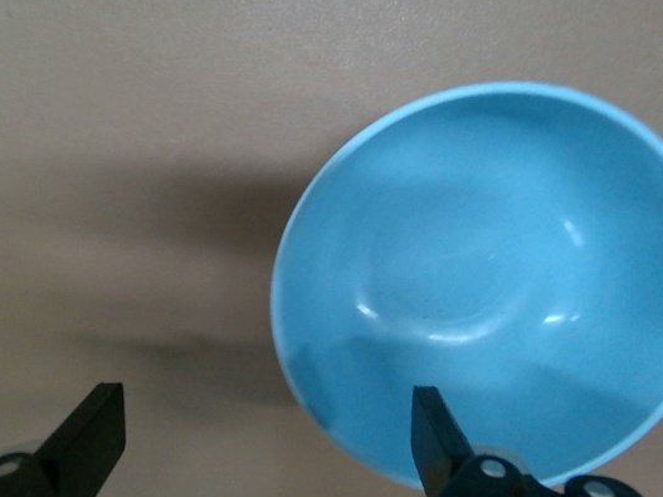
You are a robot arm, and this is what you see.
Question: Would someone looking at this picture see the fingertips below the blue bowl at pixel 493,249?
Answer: yes

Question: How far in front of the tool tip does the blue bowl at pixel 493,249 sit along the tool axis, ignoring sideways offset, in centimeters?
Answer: 3.3

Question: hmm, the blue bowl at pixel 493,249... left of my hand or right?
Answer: right

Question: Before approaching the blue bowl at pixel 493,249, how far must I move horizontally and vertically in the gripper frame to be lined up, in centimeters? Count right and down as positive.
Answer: [8.7, -4.4]

